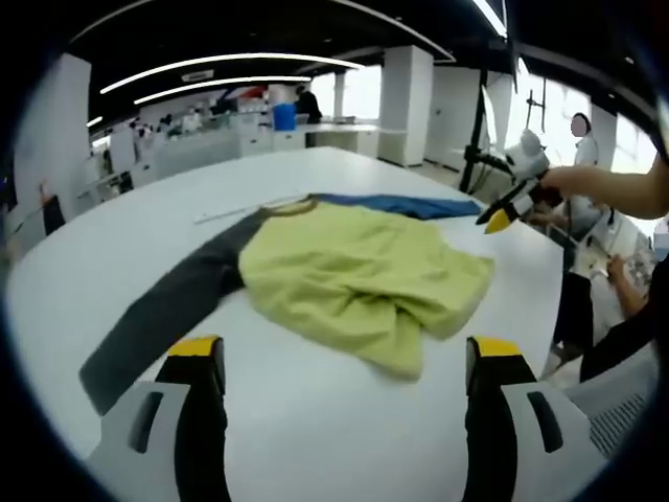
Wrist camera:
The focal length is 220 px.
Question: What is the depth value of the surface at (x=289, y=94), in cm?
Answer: That's 476.6 cm.

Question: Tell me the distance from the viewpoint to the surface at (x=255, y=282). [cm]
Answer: Estimated at 24.2 cm.

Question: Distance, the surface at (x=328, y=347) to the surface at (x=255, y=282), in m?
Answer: Approximately 0.112 m.

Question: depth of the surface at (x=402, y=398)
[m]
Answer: About 0.159 m from the camera.

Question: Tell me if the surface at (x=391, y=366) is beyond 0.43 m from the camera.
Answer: No

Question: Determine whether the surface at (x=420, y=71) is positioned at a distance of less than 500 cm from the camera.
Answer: Yes

